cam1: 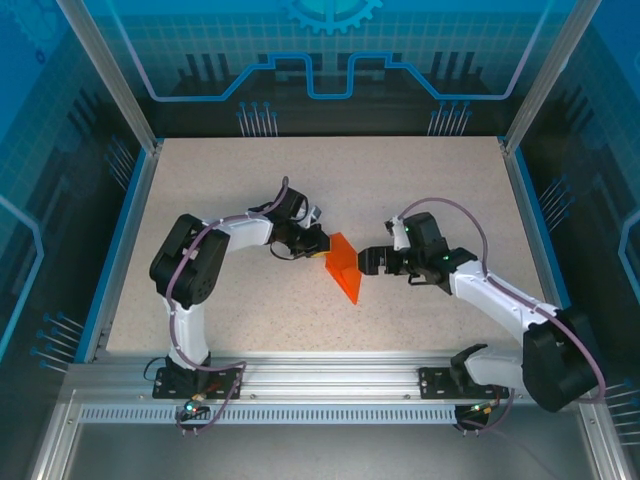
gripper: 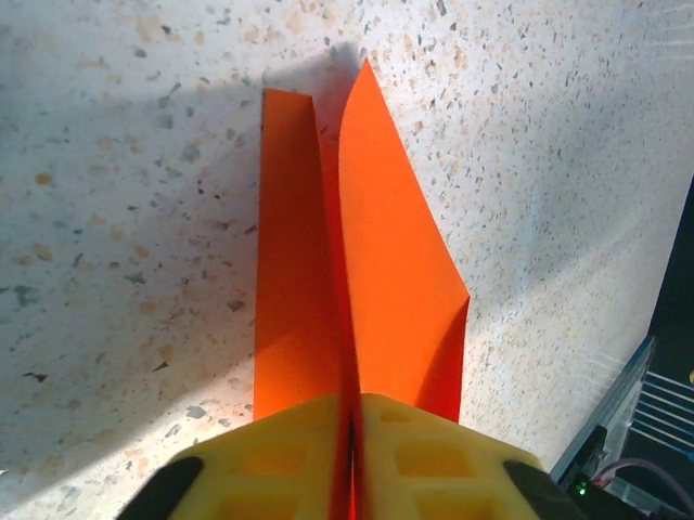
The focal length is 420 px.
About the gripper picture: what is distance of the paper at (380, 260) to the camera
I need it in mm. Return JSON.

{"estimate_mm": 126}

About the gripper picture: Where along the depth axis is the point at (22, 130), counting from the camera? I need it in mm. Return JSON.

{"estimate_mm": 62}

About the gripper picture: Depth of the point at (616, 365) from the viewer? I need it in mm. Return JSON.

{"estimate_mm": 455}

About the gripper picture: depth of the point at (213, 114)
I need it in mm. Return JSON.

{"estimate_mm": 81}

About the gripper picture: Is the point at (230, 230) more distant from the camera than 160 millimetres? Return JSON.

{"estimate": false}

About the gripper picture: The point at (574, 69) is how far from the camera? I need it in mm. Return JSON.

{"estimate_mm": 186}

